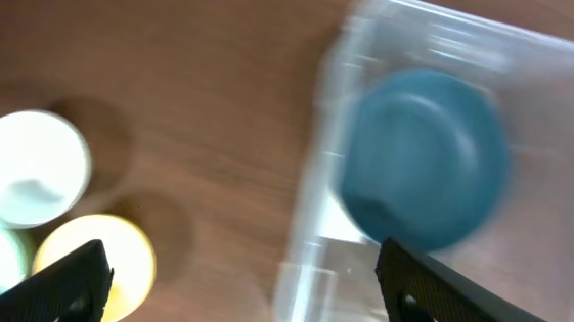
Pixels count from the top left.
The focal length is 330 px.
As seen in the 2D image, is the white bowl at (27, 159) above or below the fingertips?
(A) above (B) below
(A) above
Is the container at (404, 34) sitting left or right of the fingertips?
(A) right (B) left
(A) right
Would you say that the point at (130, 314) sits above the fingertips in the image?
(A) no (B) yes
(A) no
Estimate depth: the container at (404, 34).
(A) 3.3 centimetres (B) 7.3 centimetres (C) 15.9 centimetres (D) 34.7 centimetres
(D) 34.7 centimetres
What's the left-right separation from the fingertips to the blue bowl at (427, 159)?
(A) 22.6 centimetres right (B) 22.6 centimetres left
(A) 22.6 centimetres right
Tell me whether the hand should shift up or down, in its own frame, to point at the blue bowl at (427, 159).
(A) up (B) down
(B) down
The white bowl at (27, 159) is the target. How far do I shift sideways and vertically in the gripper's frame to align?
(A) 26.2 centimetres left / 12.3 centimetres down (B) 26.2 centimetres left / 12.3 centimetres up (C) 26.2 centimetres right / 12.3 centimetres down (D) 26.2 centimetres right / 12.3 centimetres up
(A) 26.2 centimetres left / 12.3 centimetres down
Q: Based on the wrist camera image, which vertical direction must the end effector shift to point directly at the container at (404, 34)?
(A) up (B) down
(A) up
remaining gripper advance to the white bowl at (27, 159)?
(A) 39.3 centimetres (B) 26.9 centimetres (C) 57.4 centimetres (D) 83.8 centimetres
(B) 26.9 centimetres
